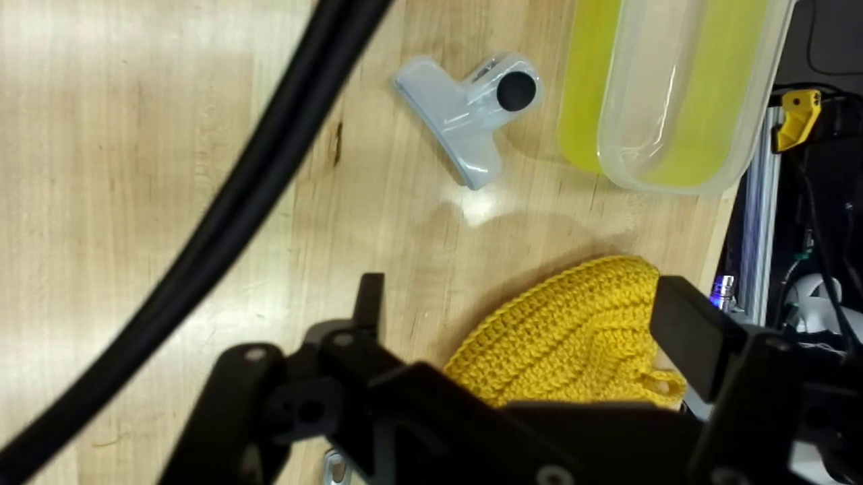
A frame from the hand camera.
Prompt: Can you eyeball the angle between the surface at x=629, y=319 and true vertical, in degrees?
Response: about 73°

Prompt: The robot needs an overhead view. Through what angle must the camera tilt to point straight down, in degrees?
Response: about 26°

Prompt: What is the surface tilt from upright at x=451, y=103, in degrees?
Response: about 66°

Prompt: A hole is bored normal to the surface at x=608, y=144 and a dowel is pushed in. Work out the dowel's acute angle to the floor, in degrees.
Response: about 81°

